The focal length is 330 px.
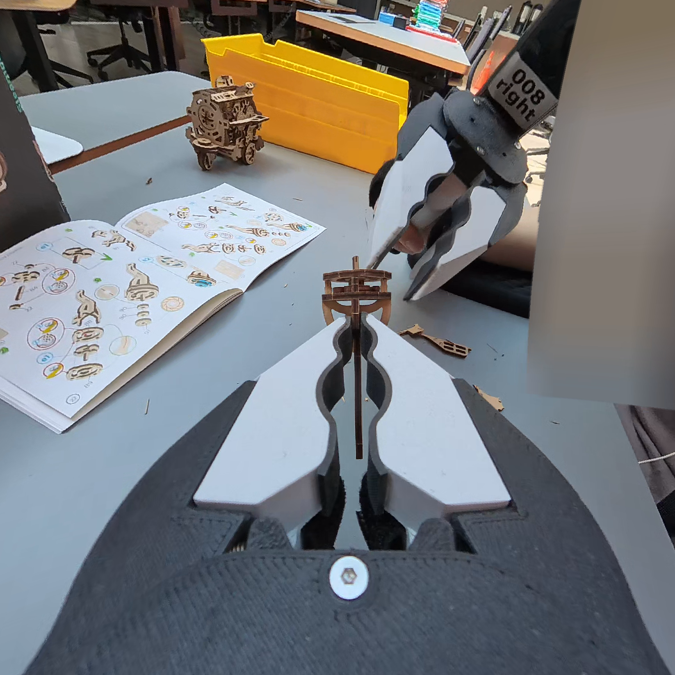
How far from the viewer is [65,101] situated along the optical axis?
50.3cm

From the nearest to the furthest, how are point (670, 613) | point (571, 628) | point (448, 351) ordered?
point (571, 628)
point (670, 613)
point (448, 351)

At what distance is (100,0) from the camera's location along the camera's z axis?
1771 mm

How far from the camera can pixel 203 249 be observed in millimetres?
311

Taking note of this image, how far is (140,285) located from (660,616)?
382 millimetres

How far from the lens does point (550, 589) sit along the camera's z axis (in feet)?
0.159

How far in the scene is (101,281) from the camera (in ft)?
0.815

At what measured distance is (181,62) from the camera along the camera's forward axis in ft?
12.435

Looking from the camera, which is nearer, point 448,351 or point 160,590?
point 160,590

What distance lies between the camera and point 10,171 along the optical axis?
251 mm

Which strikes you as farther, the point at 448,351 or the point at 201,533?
the point at 448,351

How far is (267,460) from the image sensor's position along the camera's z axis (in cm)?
7.3

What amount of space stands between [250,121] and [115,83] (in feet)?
1.156

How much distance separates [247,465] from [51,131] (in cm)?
55.1

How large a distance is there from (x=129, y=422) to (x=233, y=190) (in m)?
0.310

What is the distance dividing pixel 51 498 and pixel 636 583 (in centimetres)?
31.7

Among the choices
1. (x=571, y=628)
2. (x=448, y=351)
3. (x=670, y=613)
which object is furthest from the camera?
(x=448, y=351)

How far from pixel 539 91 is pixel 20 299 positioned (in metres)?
0.354

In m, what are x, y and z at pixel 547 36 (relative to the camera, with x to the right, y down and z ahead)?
(0.113, -0.161, 0.175)

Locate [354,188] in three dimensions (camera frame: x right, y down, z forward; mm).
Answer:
(28, -216, 489)

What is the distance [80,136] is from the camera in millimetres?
436

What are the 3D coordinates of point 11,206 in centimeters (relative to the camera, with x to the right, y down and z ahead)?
(-23.3, -9.3, 25.9)
